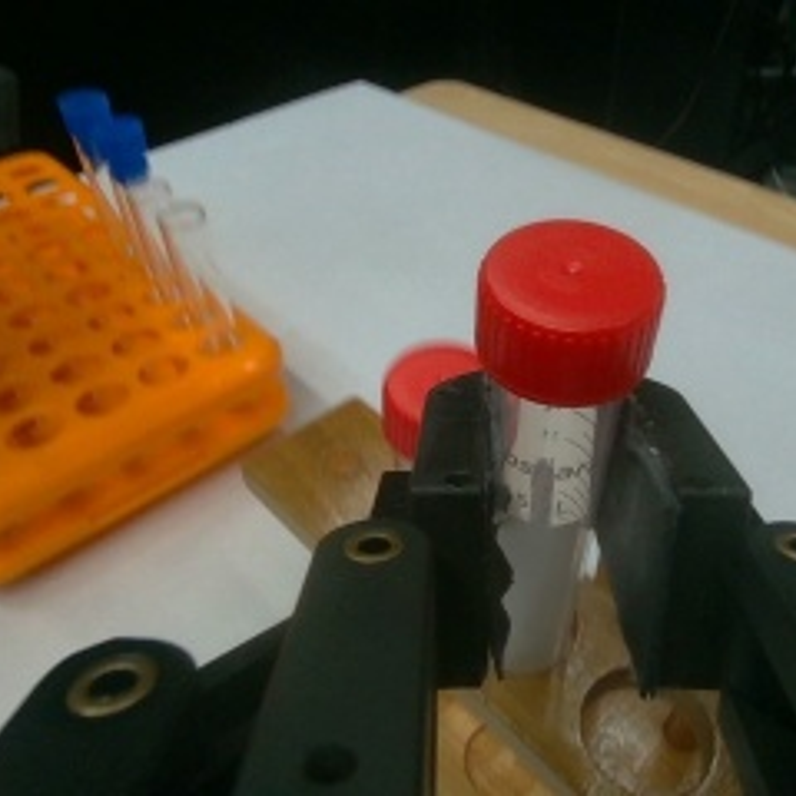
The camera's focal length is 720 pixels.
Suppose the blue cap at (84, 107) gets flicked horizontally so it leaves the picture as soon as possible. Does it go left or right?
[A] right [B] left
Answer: B
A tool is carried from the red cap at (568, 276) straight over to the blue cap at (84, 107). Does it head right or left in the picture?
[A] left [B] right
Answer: A
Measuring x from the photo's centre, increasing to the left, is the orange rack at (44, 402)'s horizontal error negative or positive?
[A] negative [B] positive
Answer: B
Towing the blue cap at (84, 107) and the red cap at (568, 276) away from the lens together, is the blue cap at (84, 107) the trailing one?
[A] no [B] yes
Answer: A
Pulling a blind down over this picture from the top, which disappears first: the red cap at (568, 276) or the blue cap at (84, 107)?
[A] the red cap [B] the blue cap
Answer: B
